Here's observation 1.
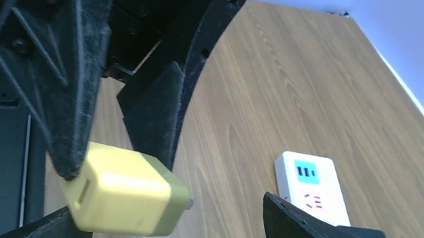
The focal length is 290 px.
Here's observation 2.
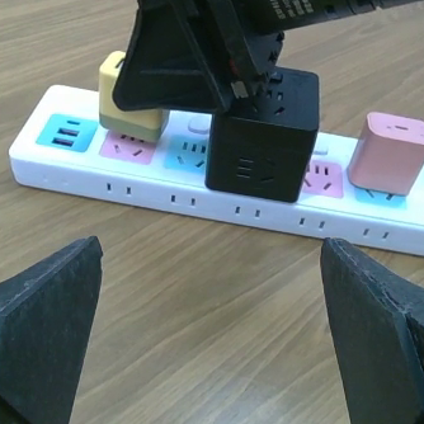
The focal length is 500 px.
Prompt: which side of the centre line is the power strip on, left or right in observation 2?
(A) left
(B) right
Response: A

